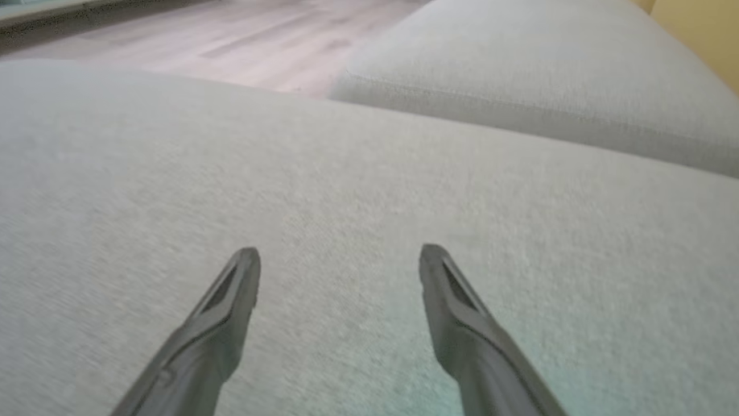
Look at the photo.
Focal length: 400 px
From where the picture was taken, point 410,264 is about 17.0 cm away.
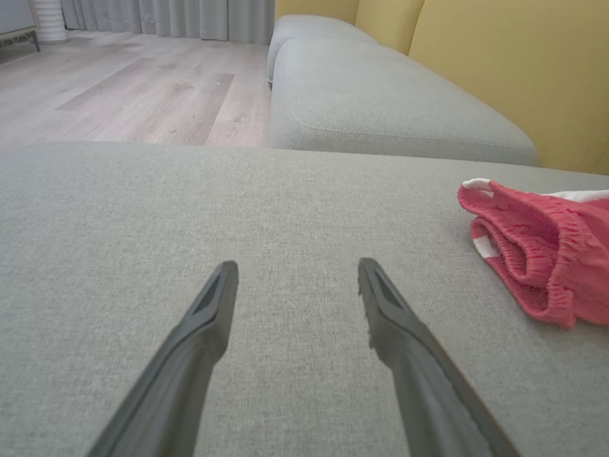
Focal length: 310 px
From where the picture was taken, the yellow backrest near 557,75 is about 68.6 cm away.
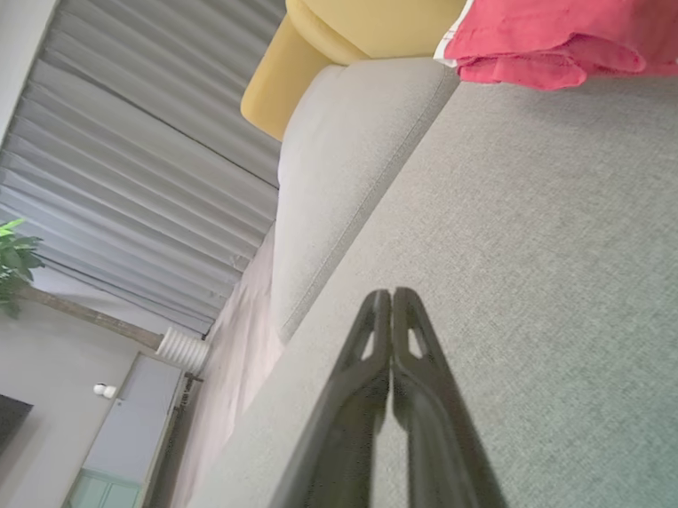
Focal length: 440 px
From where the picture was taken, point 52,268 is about 407.7 cm away.
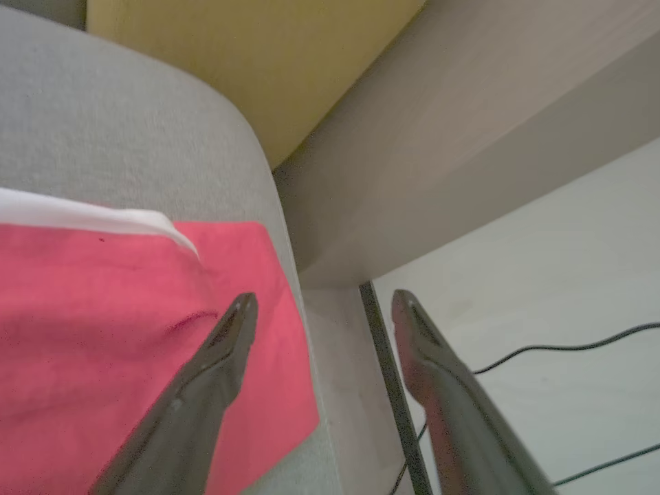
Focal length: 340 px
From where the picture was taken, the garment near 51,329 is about 14.0 cm away.
